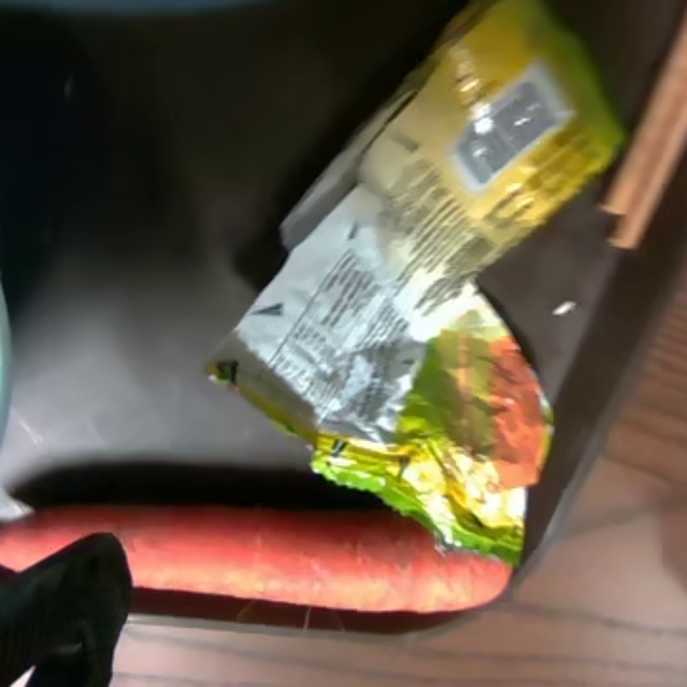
pointing at the brown serving tray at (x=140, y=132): required horizontal and vertical move
No need to be exact. Reply in plain English.
I'd say 6 cm to the left and 5 cm up.

Align with the orange carrot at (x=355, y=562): left or right? Reply in plain English.
Going by the photo, left.

Along the approach direction, how far is the brown serving tray past the fingertips? No need to be exact. Reply in plain English.
Estimated 7 cm.

